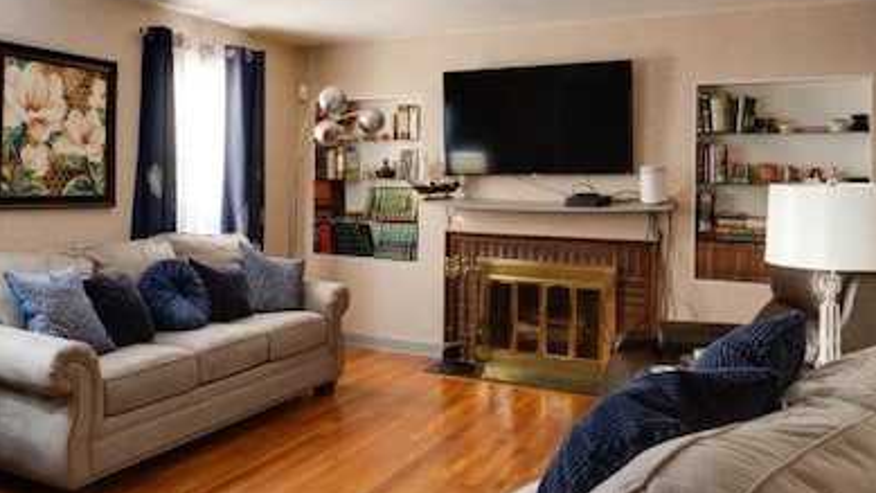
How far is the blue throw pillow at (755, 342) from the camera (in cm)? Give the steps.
Opposite edges: (701, 349), (804, 363)
Real span: about 21.0 cm
Span in the image = sqrt((804 - 701)^2 + (363 - 349)^2) = 104 px
Focal length: about 860 px
Distance from the camera = focal length * real span / span in the image = 860 * 21.0 / 104 = 173.7 cm
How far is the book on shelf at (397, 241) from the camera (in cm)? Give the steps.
Opposite edges: (372, 238), (418, 238)
Real span: about 35.0 cm
Span in the image = 418 - 372 = 46 px
Distance from the camera = focal length * real span / span in the image = 860 * 35.0 / 46 = 654.3 cm
